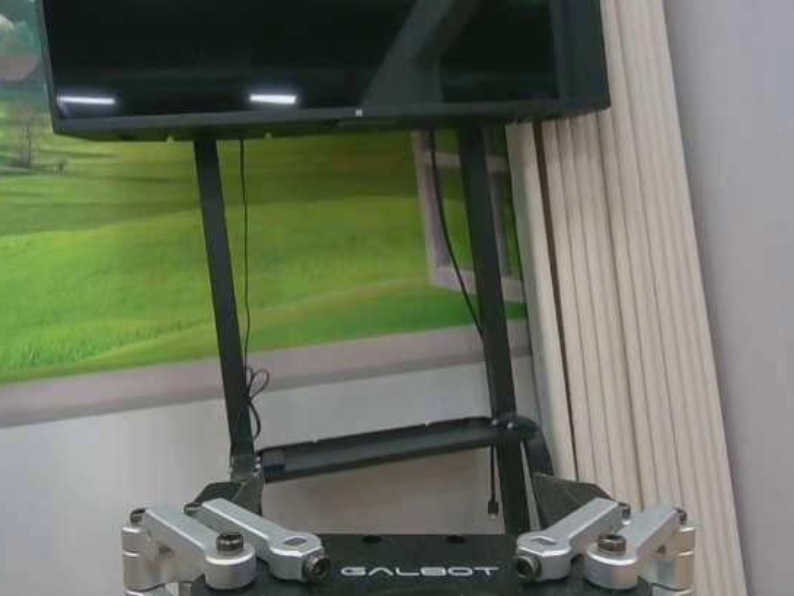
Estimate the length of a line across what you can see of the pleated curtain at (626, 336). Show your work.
Actual span ≈ 36.3 cm
Edge pixels: (540, 349), (709, 325)
Apparent span = √((709 − 540)² + (349 − 325)²) = 171 px
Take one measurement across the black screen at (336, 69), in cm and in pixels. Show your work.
Actual span ≈ 94.9 cm
Edge pixels: (47, 69), (606, 69)
Apparent span = 606 − 47 = 559 px
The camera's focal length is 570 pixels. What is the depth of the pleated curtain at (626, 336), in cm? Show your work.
Distance from the camera = focal length × actual span ÷ apparent span = 570 × 36.3 ÷ 171 = 121.0 cm
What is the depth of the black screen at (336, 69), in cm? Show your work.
Distance from the camera = focal length × actual span ÷ apparent span = 570 × 94.9 ÷ 559 = 96.8 cm
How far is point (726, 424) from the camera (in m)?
1.20
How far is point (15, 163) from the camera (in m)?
1.10
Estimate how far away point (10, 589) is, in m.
1.10
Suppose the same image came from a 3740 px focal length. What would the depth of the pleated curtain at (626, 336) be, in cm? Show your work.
Distance from the camera = focal length × actual span ÷ apparent span = 3740 × 36.3 ÷ 171 = 793.9 cm
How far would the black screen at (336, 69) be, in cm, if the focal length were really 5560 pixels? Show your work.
Distance from the camera = focal length × actual span ÷ apparent span = 5560 × 94.9 ÷ 559 = 943.9 cm
